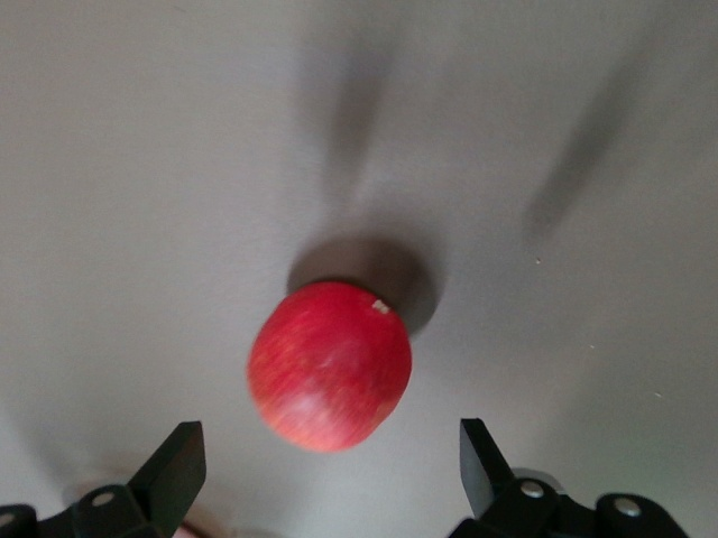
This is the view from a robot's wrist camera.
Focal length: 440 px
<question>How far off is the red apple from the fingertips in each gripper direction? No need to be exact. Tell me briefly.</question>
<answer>Roughly 2 mm left, 21 mm up and 19 mm forward.</answer>
